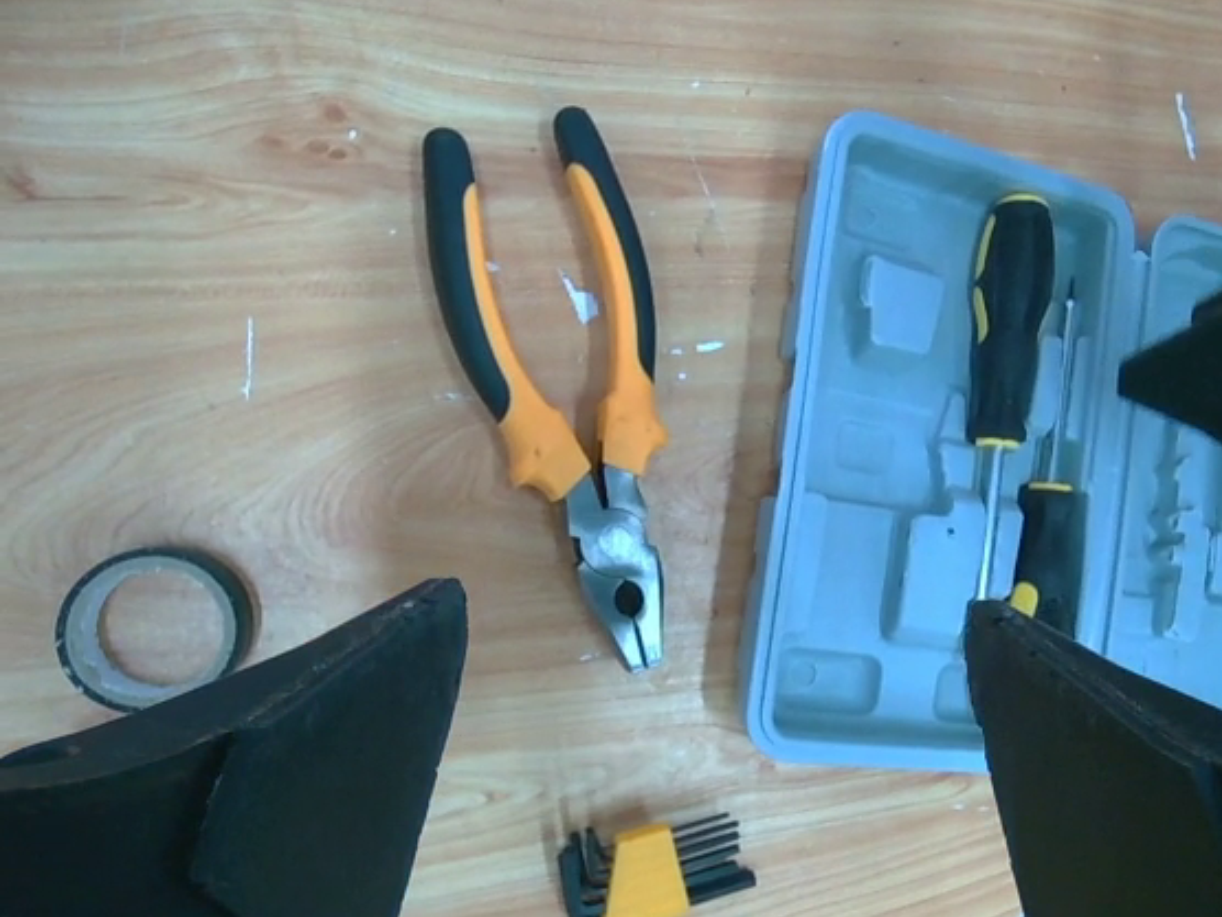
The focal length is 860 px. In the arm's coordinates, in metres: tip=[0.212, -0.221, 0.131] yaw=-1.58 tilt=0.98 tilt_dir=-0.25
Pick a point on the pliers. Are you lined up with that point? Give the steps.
Pliers: at (618, 559)
Where the gripper would land if it went straight down: (599, 590)
Error right in the image ≈ 0.005 m
Error up in the image ≈ 0.009 m
Image right, in the arm's axes = (cos(yaw), sin(yaw)) = (cos(-1.58), sin(-1.58)) = (-0.009, -1.000)
Image up, in the arm's axes = (-sin(yaw), cos(yaw)) = (1.000, -0.009)
Move = error right * image right + error up * image up = 0.005 * (-0.009, -1.000) + 0.009 * (1.000, -0.009) = (0.009, -0.005) m
New position = tip + move = (0.212, -0.221) + (0.009, -0.005) = (0.221, -0.226) m
Length of the move = sqrt(0.009^2 + (-0.005)^2) = 0.010 m
Lined up (within 0.02 m)? 0.010 < 0.02, so yes
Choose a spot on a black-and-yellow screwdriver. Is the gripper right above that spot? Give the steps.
Black-and-yellow screwdriver: at (1014, 278)
Where the gripper would land if it went straight down: (599, 590)
Error right in the image ≈ 0.128 m
Error up in the image ≈ 0.102 m
Image right, in the arm's axes = (cos(yaw), sin(yaw)) = (cos(-1.58), sin(-1.58)) = (-0.009, -1.000)
Image up, in the arm's axes = (-sin(yaw), cos(yaw)) = (1.000, -0.009)
Move = error right * image right + error up * image up = 0.128 * (-0.009, -1.000) + 0.102 * (1.000, -0.009) = (0.101, -0.129) m
New position = tip + move = (0.212, -0.221) + (0.101, -0.129) = (0.313, -0.350) m
Length of the move = sqrt(0.101^2 + (-0.129)^2) = 0.164 m
Lined up (within 0.02 m)? 0.164 >= 0.02, so no
